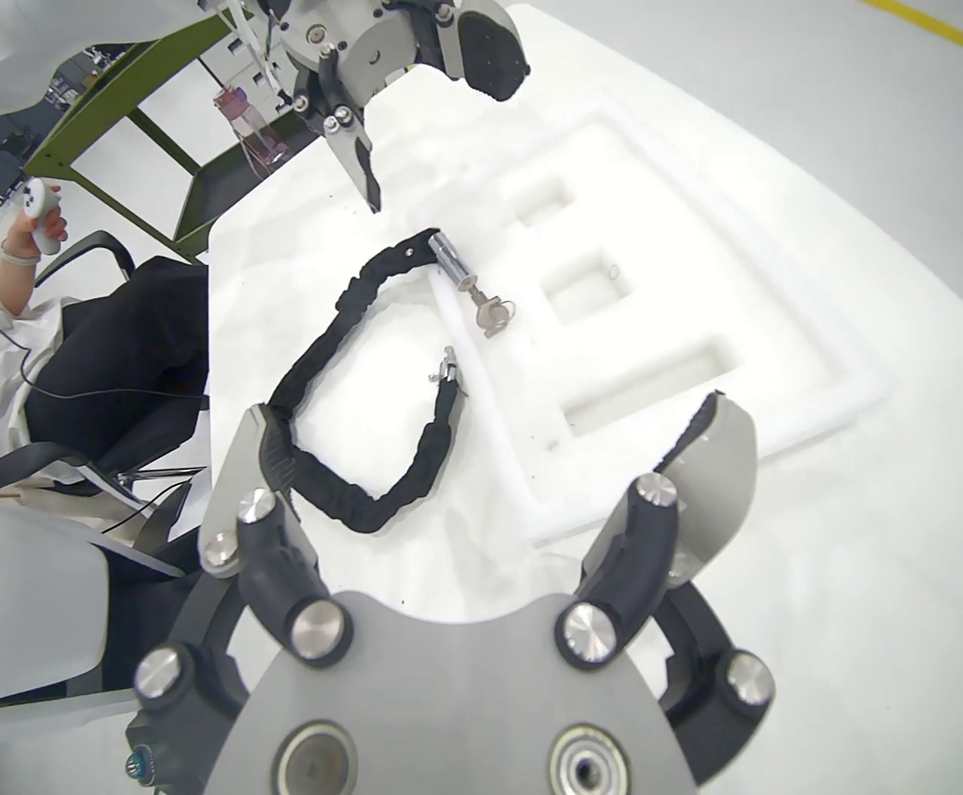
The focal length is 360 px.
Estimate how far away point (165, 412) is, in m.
0.646
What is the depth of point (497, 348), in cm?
25.9
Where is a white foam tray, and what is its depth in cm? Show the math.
Location: (650, 296)
Opposite edges: (462, 370), (772, 243)
Size in the image = sqrt((772 - 462)^2 + (370 - 243)^2) = 335 px
Physical size: about 21.8 cm
Distance from the camera = focal length * physical size / size in the image = 360 * 21.8 / 335 = 23.4 cm
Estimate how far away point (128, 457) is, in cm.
66.0
